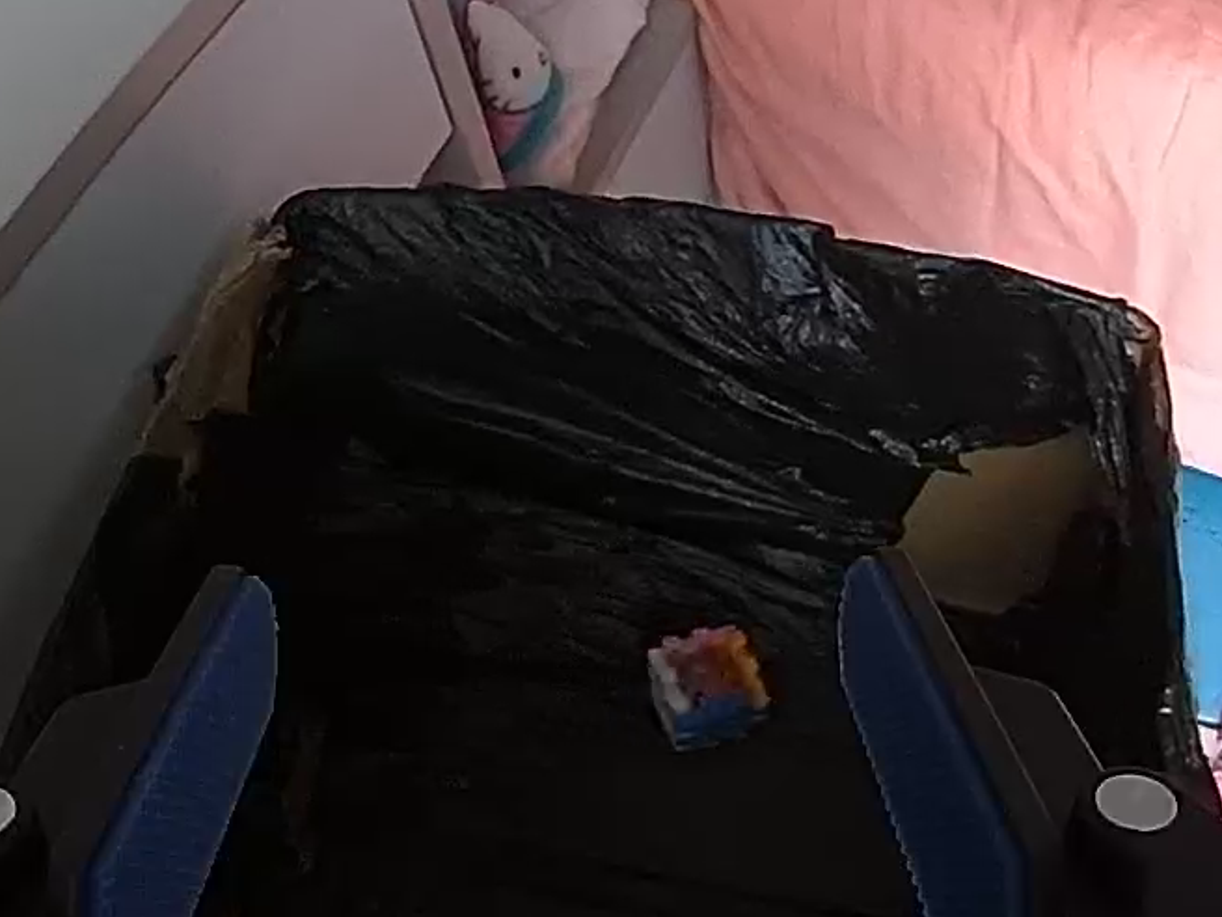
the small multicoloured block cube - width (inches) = 2
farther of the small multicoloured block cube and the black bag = small multicoloured block cube
